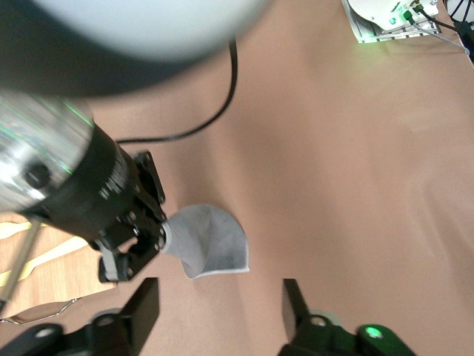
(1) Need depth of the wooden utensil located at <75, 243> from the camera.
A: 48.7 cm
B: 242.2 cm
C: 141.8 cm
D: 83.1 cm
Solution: A: 48.7 cm
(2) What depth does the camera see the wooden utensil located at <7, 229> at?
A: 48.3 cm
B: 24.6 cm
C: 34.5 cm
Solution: A: 48.3 cm
